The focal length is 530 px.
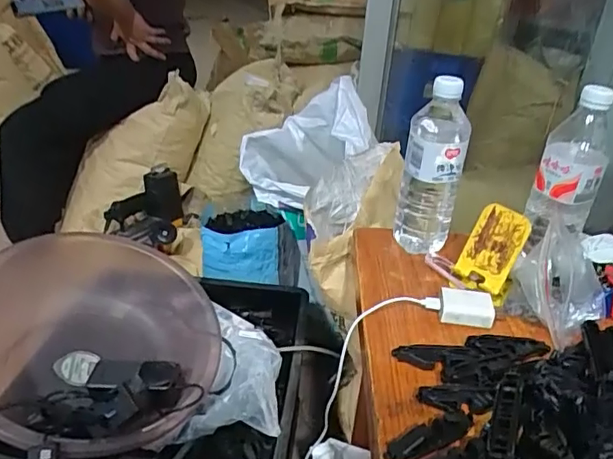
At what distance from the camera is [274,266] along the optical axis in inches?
42.45

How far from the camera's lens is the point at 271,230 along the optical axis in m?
1.034

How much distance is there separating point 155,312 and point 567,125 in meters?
0.731

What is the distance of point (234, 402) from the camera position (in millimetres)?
785

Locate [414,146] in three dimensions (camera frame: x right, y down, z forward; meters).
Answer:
(0.122, -0.094, 0.591)

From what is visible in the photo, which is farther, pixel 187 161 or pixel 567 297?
pixel 187 161

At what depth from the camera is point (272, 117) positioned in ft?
4.363

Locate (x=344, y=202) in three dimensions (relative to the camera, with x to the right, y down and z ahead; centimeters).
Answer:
(6.7, -4.8, 91.8)

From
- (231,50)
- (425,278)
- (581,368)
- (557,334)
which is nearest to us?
(581,368)

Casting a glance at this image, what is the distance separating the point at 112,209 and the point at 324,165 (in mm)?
536

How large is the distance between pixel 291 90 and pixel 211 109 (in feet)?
0.755

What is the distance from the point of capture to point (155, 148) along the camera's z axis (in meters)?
1.383

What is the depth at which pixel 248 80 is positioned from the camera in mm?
1453

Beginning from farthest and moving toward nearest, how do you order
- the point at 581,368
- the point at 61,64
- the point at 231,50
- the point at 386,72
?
the point at 61,64 > the point at 231,50 > the point at 386,72 > the point at 581,368

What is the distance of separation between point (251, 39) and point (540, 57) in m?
1.045

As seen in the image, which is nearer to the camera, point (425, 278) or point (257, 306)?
point (425, 278)

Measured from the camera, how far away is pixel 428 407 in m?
0.435

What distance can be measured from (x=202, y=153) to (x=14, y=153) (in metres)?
0.605

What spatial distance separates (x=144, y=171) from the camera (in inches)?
54.39

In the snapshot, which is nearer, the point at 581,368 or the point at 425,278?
the point at 581,368

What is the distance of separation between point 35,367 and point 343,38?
1.311 m

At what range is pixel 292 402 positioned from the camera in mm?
843

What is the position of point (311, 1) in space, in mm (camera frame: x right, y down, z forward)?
(16, -697, 1605)
